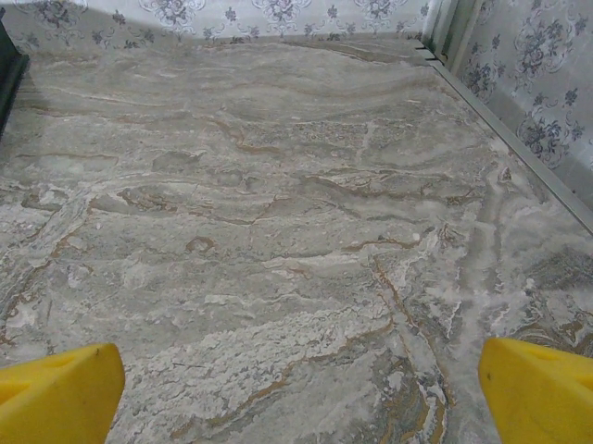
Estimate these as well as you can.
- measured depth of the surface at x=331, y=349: 16.5 centimeters.
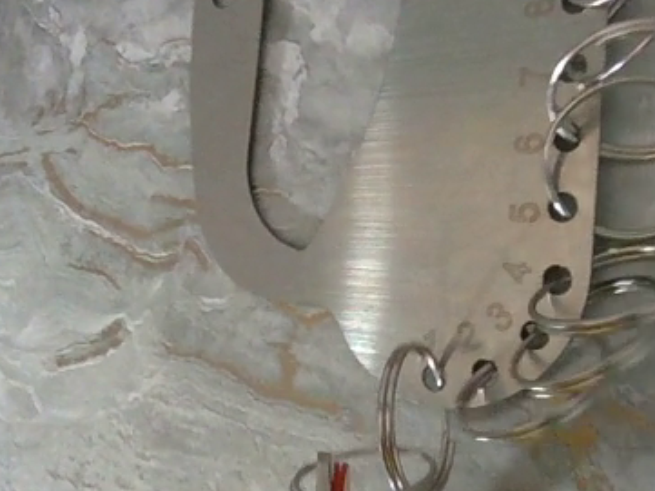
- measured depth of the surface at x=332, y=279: 12.5 centimeters.
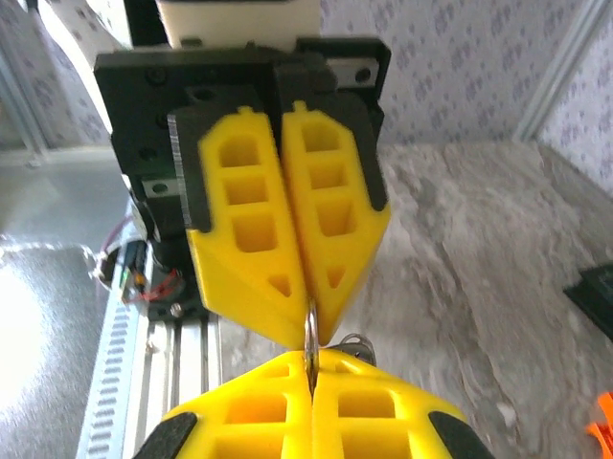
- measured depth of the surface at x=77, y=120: 66.0 centimeters.
